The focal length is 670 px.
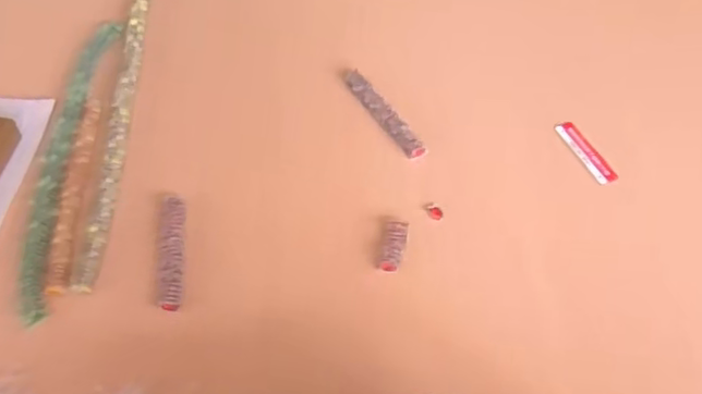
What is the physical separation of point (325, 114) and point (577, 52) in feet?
0.811

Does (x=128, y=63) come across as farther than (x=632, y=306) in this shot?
Yes

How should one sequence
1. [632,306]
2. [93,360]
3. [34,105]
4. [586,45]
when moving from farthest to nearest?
[586,45] → [34,105] → [632,306] → [93,360]

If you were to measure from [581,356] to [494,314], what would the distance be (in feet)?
0.217

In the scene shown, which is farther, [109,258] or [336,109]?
[336,109]

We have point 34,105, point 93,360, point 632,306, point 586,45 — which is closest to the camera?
point 93,360

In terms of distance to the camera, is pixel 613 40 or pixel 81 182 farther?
pixel 613 40

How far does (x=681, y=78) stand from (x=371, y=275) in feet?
1.185

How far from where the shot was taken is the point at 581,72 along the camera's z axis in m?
0.618

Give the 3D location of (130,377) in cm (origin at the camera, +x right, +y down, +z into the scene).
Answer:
(-14.3, 11.7, 43.3)

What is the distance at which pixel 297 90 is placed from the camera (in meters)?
0.599

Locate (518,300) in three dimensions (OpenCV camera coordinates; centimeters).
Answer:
(12.2, 7.6, 49.0)

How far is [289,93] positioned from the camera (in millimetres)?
598

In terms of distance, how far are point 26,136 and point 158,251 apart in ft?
0.546

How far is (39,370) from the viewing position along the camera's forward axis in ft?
1.415

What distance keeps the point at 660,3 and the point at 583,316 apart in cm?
35.1

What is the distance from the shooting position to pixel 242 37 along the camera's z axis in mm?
640

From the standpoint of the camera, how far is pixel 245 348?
0.458 m

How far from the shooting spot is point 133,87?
57.3 cm

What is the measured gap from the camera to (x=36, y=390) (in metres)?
0.422

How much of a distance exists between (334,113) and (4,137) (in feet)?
0.865

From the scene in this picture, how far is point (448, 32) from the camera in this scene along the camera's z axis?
2.102ft

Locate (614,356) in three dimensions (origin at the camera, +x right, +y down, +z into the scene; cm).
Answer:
(18.7, 11.4, 47.6)
